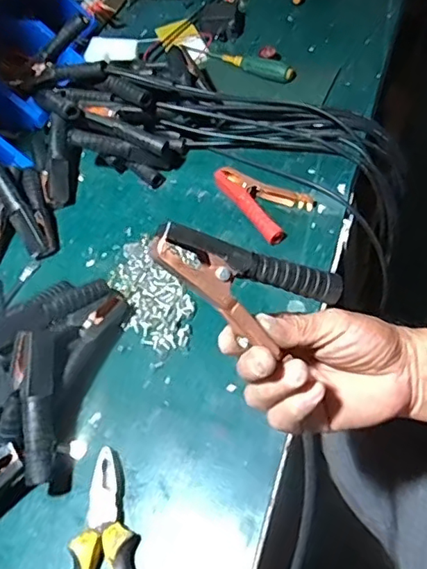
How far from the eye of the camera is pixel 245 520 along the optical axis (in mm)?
537

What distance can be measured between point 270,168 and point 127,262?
23.3 centimetres

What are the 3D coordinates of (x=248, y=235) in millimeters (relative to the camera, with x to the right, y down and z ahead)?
(48, -65, 696)

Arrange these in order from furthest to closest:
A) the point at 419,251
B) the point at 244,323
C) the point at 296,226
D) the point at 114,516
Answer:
1. the point at 419,251
2. the point at 296,226
3. the point at 114,516
4. the point at 244,323

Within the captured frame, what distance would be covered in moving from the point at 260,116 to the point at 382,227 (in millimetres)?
250

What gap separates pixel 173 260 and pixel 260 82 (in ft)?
1.971

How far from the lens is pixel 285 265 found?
14.58 inches

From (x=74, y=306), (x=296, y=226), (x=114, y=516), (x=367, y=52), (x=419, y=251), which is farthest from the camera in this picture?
(x=419, y=251)

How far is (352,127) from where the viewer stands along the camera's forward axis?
0.747m

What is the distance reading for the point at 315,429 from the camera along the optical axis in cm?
39.2

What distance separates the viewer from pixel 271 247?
26.40 inches

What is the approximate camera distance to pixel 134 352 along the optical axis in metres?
0.636

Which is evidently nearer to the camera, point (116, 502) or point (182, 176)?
point (116, 502)

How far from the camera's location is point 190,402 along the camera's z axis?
0.595 m

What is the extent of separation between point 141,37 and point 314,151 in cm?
44.7

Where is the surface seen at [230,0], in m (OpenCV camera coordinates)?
(0.034, -0.565, 1.002)

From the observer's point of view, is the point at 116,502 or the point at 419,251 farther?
the point at 419,251

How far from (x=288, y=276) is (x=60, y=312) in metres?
0.321

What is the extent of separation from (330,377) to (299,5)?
2.668 feet

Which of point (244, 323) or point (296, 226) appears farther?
point (296, 226)

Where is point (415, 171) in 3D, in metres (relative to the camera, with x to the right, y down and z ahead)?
(0.631, -0.353, 1.598)

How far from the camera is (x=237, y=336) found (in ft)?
1.209

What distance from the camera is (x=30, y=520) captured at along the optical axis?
22.51 inches
